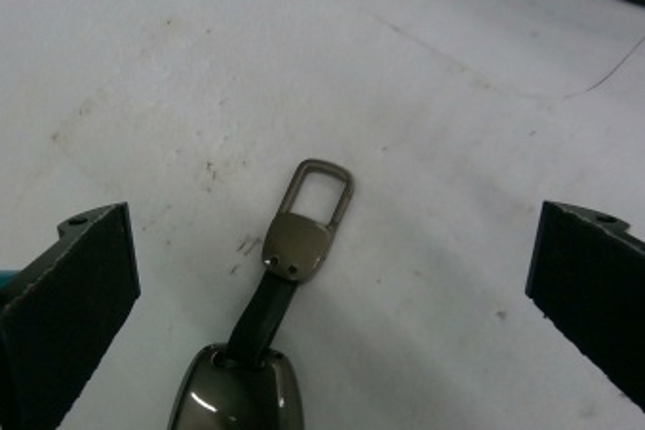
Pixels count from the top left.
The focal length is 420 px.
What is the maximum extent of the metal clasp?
4.3 centimetres
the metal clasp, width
2.0 centimetres
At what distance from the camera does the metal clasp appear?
13.4 centimetres
